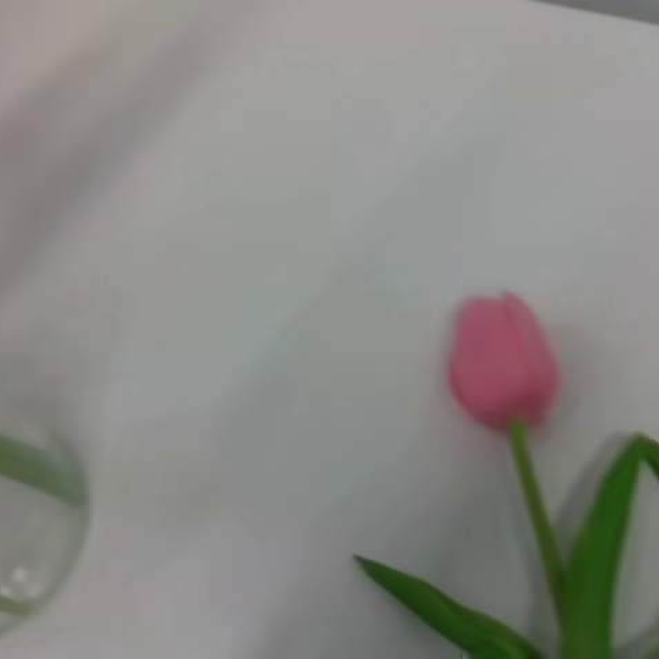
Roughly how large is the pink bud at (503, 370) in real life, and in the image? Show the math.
Physical size ≈ 4.2 cm
Edges: (494, 298), (510, 422)
Apparent size = √((510 − 494)² + (422 − 298)²) = 125 px
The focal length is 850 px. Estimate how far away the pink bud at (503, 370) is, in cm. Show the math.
Distance from the camera = focal length × physical size / apparent size = 850 × 4.2 / 125 = 28.6 cm
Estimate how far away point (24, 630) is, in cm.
29.8
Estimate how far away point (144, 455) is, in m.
0.32
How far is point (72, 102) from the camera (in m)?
0.39
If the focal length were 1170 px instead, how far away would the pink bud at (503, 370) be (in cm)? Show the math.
Distance from the camera = focal length × physical size / apparent size = 1170 × 4.2 / 125 = 39.3 cm
